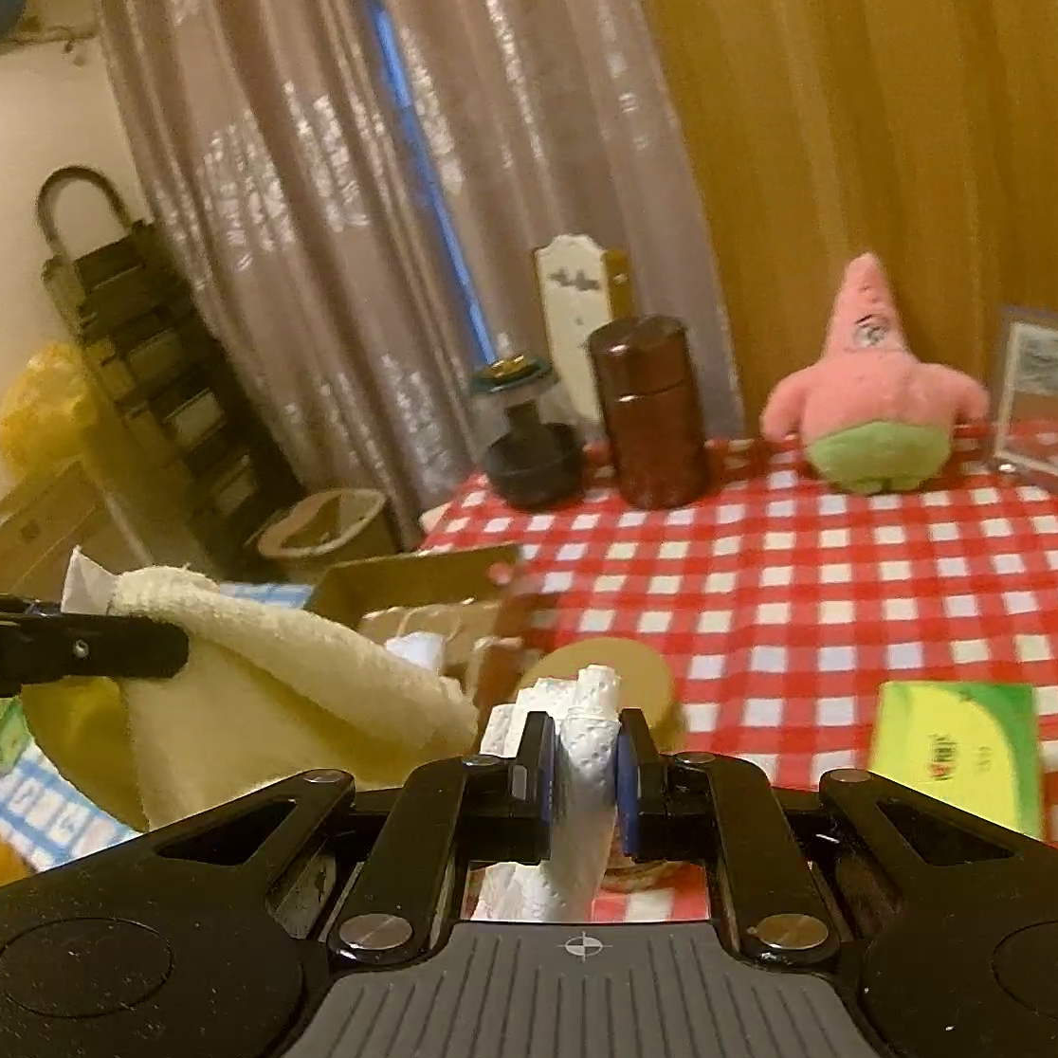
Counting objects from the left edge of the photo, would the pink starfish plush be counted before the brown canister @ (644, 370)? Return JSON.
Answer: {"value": "no"}
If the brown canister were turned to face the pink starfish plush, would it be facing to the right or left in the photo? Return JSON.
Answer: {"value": "right"}
